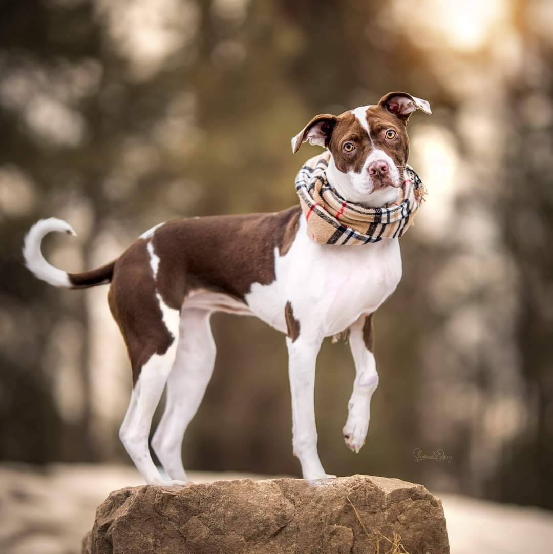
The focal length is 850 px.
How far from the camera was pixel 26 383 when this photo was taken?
13.9 meters

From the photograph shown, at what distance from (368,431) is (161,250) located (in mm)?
9232

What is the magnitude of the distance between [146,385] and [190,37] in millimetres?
10176

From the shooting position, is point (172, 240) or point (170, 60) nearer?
point (172, 240)

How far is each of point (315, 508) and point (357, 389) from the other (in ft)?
2.47

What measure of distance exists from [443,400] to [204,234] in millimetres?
9768

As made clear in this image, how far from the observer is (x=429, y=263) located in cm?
1398

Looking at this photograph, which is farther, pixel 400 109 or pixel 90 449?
pixel 90 449

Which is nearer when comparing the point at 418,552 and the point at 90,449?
the point at 418,552

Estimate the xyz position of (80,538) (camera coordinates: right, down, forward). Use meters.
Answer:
(-2.21, 2.94, 9.51)

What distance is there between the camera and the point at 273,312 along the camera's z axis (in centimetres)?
528

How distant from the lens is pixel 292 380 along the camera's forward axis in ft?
16.4

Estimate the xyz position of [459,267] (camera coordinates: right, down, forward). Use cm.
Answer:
(300, -15, 1389)

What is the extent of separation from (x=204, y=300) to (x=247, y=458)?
9.11 meters

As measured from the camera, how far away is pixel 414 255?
45.9 ft

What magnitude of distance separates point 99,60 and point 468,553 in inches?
391

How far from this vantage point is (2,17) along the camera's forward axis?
1384 centimetres

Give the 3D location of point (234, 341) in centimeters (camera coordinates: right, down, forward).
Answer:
(-69, 104, 1377)

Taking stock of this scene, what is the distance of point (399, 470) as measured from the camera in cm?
1397

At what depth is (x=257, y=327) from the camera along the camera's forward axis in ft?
45.3

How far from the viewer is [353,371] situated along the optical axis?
13.4 metres
